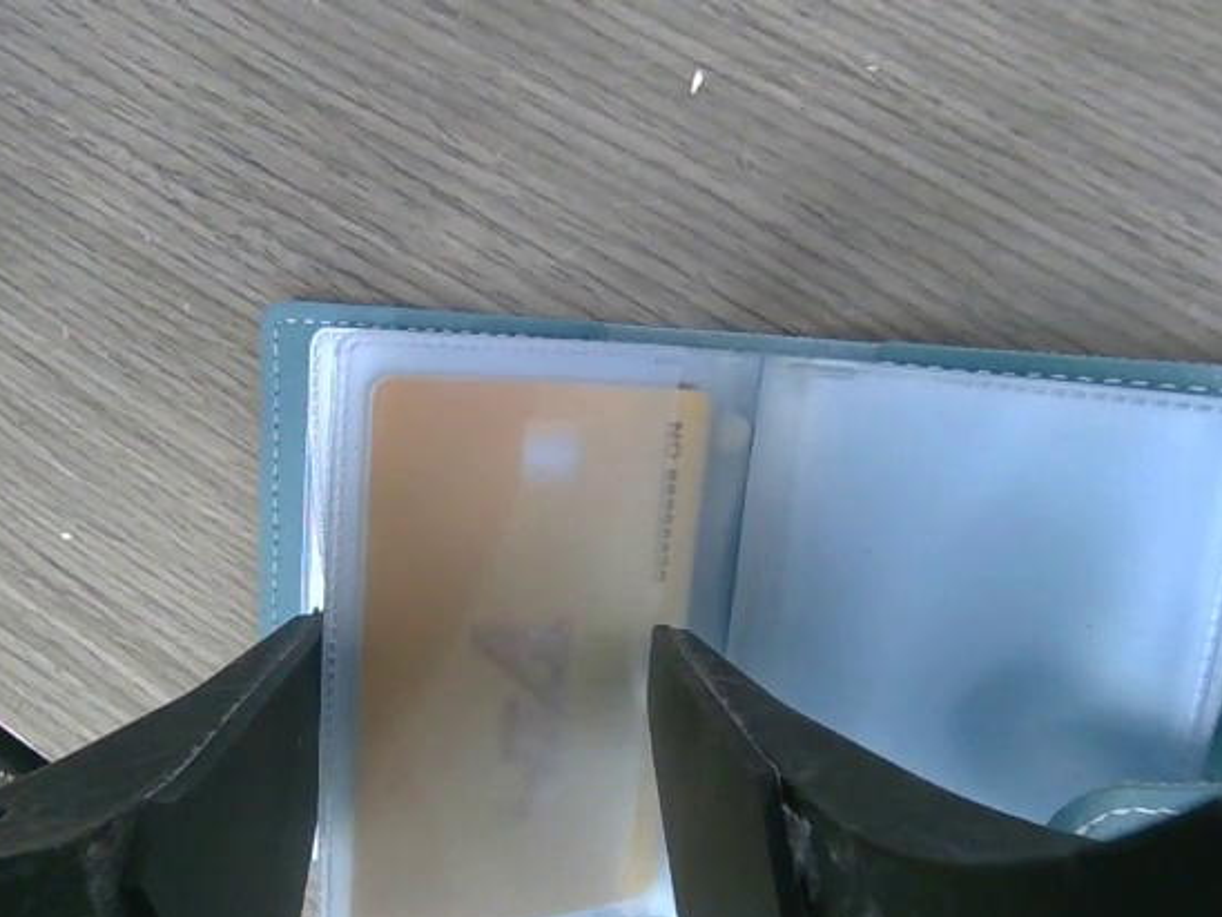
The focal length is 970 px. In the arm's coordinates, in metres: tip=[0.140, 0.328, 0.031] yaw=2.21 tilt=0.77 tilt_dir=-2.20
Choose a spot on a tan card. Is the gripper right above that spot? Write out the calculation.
Tan card: pixel (534, 478)
Going straight down, the gripper lands at: (483, 648)
Offset right in the image ≈ 0.010 m
Offset up in the image ≈ 0.027 m
Image right, in the arm's axes = (cos(yaw), sin(yaw)) = (cos(2.21), sin(2.21)) = (-0.597, 0.803)
Image up, in the arm's axes = (-sin(yaw), cos(yaw)) = (-0.803, -0.597)
Move = offset right × image right + offset up × image up = 0.010 × (-0.597, 0.803) + 0.027 × (-0.803, -0.597) = (-0.028, -0.008) m
Target = tip + move = (0.140, 0.328) + (-0.028, -0.008) = (0.112, 0.320) m
Distance to move = √((-0.028)² + (-0.008)²) = 0.029 m
Lined up (within 0.02 m)? 0.029 ≥ 0.02, so no
